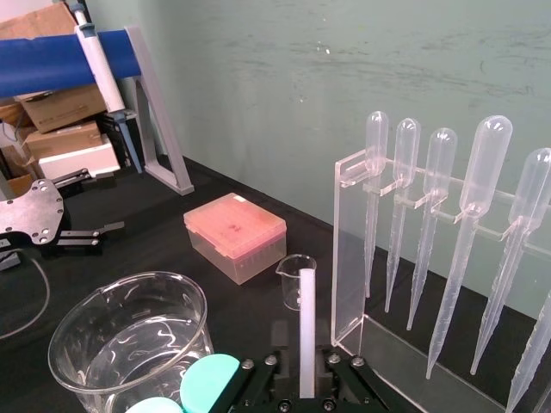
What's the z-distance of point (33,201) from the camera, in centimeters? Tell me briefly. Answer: I'd say 32.8 cm.
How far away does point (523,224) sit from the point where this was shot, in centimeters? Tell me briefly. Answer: I'd say 16.2 cm.
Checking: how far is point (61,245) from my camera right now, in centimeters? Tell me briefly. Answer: Somewhere near 31.0 cm.
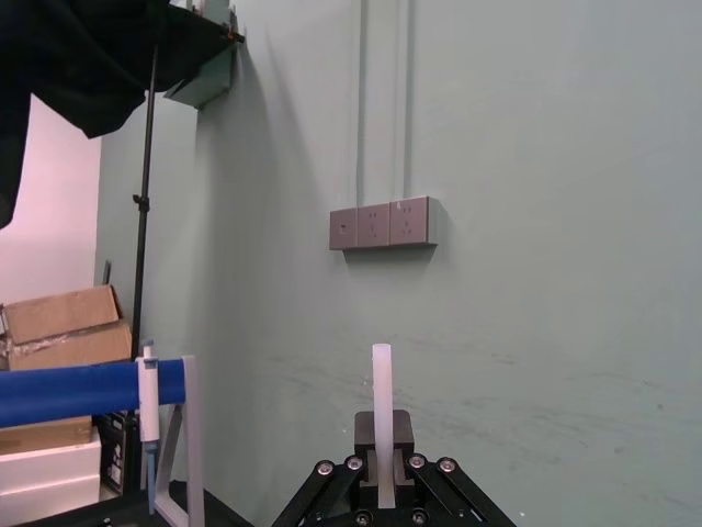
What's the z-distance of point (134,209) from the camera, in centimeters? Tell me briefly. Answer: I'd say 201.7 cm.
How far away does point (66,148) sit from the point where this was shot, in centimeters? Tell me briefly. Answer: I'd say 230.8 cm.
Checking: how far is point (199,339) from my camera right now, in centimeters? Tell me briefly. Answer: Somewhere near 143.9 cm.
